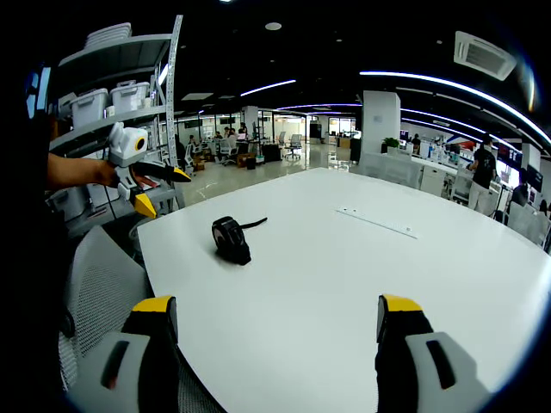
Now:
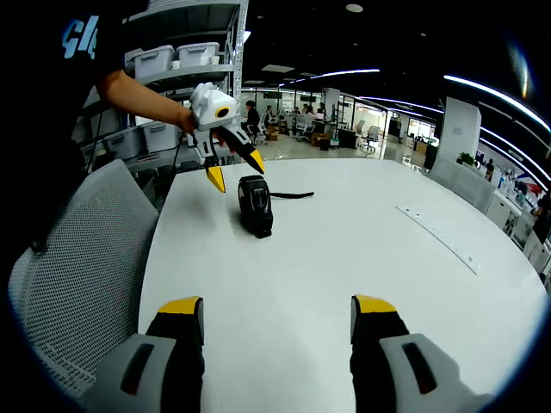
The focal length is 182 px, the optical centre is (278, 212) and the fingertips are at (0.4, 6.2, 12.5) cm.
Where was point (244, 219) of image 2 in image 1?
[226, 254]
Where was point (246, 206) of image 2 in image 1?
[226, 243]
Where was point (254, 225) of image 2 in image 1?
[236, 257]
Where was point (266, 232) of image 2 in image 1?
[247, 259]
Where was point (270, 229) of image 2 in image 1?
[250, 256]
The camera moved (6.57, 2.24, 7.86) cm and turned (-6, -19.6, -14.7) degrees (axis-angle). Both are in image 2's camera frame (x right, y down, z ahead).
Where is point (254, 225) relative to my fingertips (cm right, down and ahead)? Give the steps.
Same point in image 1: (236, 257)
Lens distortion: small
With the camera's turn undone = (236, 257) rotated by (6, 19.6, 14.7) degrees = (291, 233)
Parallax in x = 291 − 254 = 37 px
Pixels from centre = 291 − 278 = 13 px
Depth = (focal length × move right − pixels from centre × move ahead) / parallax = (182 × 6.57 − 13 × 7.86) / 37 = (1195.74 − 102.18) / 37 = 1093.56 / 37 = 29.6 cm
Right of the camera = (x − centre x) × depth / focal length = (254 − 278) × 29.6 / 182 = -3.9 cm
Down from the camera = (y − centre y) × depth / focal length = (225 − 212) × 29.6 / 182 = 2.1 cm
Offset = (right, down, depth) − fingertips = (-3.9, 2.1, 29.6) − (0.4, 6.2, 12.5) = (-4.3, -4.1, 17.1) cm
Between the fingers? no
